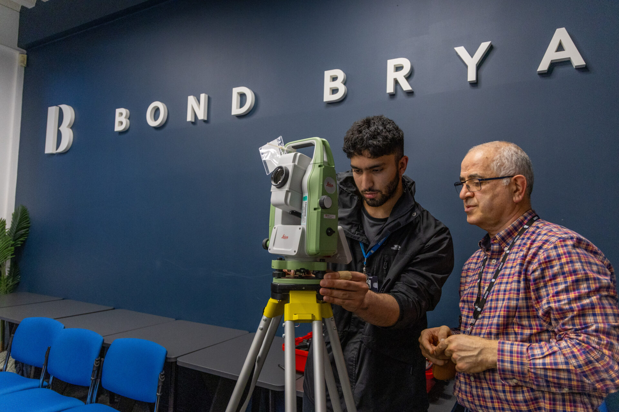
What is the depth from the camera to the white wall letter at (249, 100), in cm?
318.0
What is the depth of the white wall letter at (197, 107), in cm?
342.8
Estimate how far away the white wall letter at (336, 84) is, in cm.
274.2
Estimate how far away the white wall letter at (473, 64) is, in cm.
224.2
